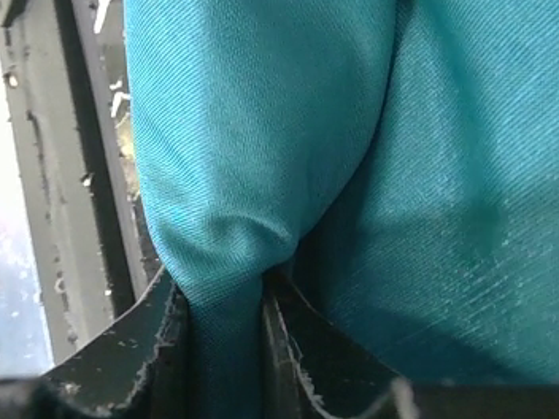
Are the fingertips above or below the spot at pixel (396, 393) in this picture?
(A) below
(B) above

(B)

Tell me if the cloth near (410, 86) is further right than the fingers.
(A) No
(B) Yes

(B)

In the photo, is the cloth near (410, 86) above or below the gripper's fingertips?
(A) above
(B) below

(A)

